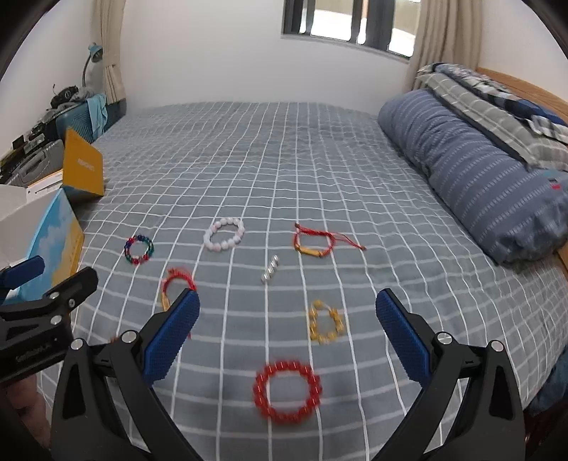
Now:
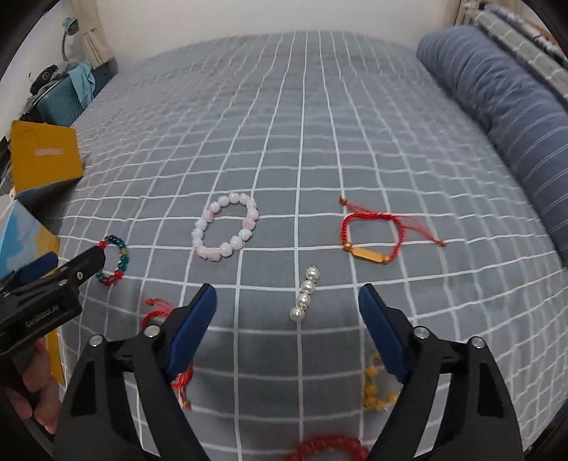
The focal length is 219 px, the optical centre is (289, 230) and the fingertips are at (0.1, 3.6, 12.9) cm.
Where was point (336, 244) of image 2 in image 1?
[291, 246]
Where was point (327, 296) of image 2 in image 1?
[284, 271]
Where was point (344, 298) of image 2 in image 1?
[294, 273]
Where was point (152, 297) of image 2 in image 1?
[173, 268]
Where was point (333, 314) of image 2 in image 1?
[287, 281]
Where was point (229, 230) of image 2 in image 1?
[226, 237]
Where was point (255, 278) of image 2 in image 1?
[241, 261]
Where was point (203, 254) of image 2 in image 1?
[210, 247]
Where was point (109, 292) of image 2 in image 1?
[136, 268]
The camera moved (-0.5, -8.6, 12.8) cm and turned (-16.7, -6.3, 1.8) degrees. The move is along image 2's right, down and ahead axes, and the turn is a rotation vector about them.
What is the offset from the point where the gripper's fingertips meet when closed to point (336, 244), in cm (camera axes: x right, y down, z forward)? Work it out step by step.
Same point in image 1: (291, 246)
Lens distortion: small
Without the rotation = (291, 246) rotated by (16.7, 6.3, -1.8) degrees = (315, 181)
Shift in y = 181 − 244 = -63 px
Pixels from centre = 181 − 230 = -49 px
Depth = (focal length × move down − pixels from centre × move ahead) ÷ shift = (219 × (-8.6) − (-49) × 12.8) ÷ (-63) = (-1883.4 − (-627.2)) ÷ (-63) = -1256.2 ÷ (-63) = 19.9 cm
Right of the camera = (x − centre x) × depth ÷ focal length = (336 − 289) × 19.9 ÷ 219 = 4.3 cm
Down from the camera = (y − centre y) × depth ÷ focal length = (244 − 230) × 19.9 ÷ 219 = 1.3 cm
From the fingertips = (right, down, depth) − fingertips = (4.3, 1.3, 19.9) − (0.1, 3.6, 12.9) = (4.2, -2.3, 7.0) cm
Between the fingers? no
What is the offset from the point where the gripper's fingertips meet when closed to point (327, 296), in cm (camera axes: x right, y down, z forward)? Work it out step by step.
Same point in image 1: (284, 271)
Lens distortion: small
Without the rotation = (284, 271) rotated by (16.7, 6.3, -1.8) degrees = (308, 206)
Shift in y = 206 − 296 = -90 px
Pixels from centre = 206 − 230 = -24 px
Depth = (focal length × move down − pixels from centre × move ahead) ÷ shift = (219 × (-8.6) − (-24) × 12.8) ÷ (-90) = (-1883.4 − (-307.2)) ÷ (-90) = -1576.2 ÷ (-90) = 17.5 cm
Right of the camera ≈ 3.1 cm
Down from the camera ≈ 5.5 cm
From the fingertips = (right, down, depth) − fingertips = (3.1, 5.5, 17.5) − (0.1, 3.6, 12.9) = (3.0, 1.9, 4.6) cm
Between the fingers? no
